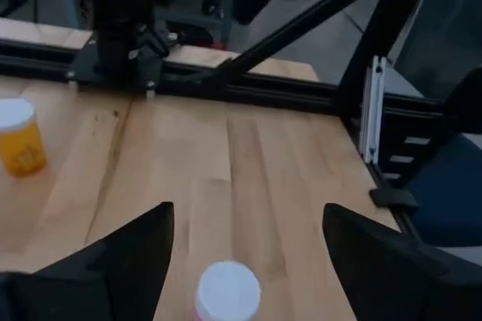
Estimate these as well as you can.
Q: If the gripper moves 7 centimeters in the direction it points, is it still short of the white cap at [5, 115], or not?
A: Yep.
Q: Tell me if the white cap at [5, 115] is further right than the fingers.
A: Nope.
